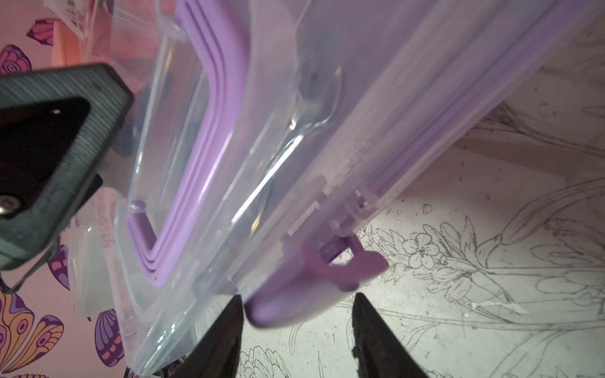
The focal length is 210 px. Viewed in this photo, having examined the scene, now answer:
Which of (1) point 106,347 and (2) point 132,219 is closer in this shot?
(2) point 132,219

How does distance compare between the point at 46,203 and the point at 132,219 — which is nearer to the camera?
the point at 46,203

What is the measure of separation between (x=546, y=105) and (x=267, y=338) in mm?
289

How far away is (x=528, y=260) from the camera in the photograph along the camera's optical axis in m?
0.110

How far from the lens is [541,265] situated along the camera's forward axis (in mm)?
107

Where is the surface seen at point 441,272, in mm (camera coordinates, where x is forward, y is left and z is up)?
(134, -91, -51)

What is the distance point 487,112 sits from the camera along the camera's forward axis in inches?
4.56

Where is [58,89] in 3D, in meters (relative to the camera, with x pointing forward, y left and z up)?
(0.082, 0.093, 0.035)

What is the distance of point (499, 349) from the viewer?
11.9cm

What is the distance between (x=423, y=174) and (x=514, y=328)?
90 millimetres

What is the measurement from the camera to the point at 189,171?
0.247 ft

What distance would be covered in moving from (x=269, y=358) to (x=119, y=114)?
0.872 ft

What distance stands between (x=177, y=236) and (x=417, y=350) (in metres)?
0.168

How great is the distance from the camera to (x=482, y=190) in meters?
0.119

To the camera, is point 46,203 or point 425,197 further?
point 425,197

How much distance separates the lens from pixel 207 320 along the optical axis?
113mm

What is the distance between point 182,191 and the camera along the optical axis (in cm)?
8.1

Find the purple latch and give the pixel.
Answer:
(311,281)
